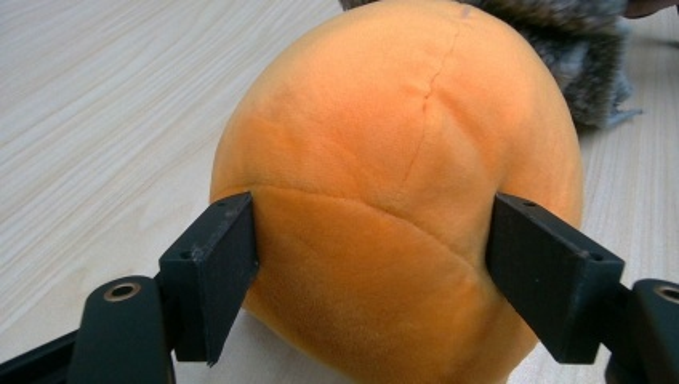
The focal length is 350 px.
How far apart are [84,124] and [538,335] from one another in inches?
10.29

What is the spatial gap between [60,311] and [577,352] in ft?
0.614

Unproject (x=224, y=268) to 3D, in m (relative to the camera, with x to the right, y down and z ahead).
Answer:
(-0.023, 0.016, 0.071)

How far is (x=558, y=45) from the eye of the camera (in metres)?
0.158

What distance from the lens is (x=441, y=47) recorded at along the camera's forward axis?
3.34 inches

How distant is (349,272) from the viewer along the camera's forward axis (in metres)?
0.082

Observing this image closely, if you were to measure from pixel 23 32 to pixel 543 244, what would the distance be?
15.75 inches

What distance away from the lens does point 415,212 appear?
0.262 ft

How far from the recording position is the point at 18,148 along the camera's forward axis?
20.8cm

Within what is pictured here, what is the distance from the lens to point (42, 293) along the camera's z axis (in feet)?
0.505

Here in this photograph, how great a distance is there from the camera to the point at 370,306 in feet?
0.272

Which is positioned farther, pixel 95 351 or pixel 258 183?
pixel 258 183

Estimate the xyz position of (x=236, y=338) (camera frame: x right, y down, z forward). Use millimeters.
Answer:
(-41, 60, 141)

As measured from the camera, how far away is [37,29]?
11.42 inches

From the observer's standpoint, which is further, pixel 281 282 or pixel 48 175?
pixel 48 175

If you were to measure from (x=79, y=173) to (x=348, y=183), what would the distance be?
0.187m

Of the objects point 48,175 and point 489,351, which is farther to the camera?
point 48,175

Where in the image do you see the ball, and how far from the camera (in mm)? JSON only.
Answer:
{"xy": [401, 160], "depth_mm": 79}
